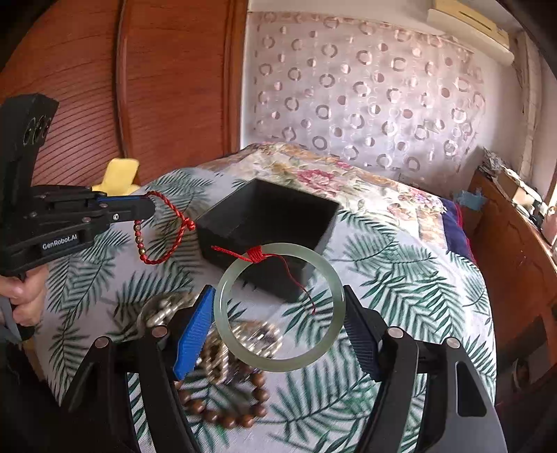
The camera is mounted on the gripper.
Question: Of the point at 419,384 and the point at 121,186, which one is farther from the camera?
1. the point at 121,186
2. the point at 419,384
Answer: 1

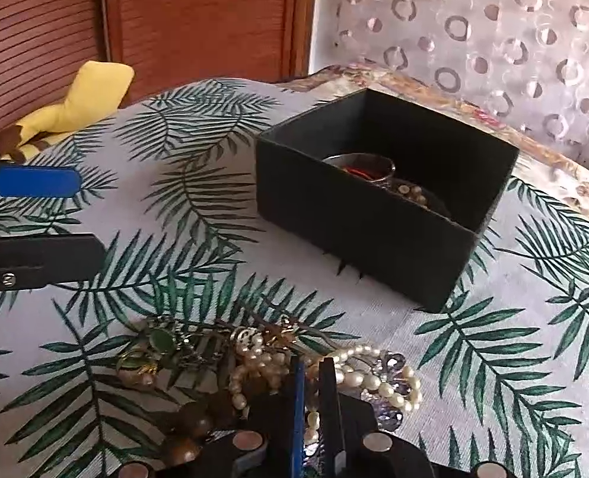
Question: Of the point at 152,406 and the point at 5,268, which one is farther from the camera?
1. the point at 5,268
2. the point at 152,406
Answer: 2

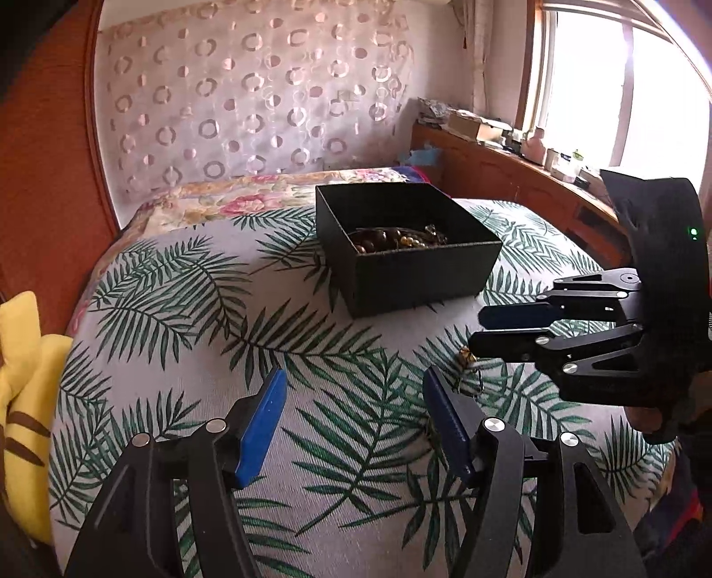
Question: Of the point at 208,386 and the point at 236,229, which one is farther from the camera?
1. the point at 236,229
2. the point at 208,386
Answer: 1

